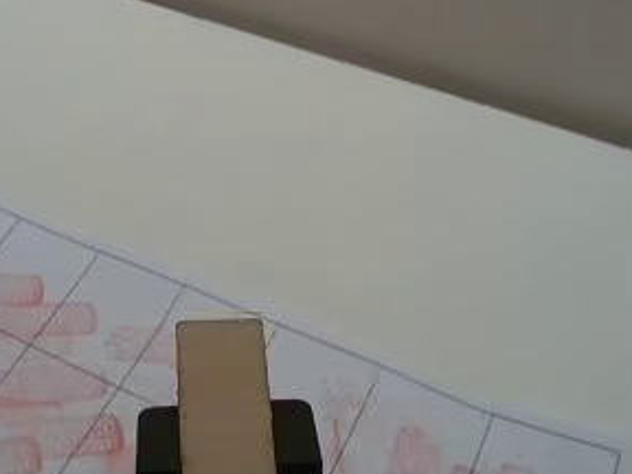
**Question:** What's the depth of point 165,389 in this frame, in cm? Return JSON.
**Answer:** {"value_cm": 24.8}

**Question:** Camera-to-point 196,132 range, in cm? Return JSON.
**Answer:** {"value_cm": 29.8}

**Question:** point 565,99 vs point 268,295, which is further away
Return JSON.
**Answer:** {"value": "point 565,99"}

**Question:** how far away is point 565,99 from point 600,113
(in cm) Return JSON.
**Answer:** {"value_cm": 1.2}

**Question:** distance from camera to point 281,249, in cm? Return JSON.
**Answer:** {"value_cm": 27.2}

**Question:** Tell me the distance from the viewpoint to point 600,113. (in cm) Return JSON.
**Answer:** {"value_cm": 30.1}

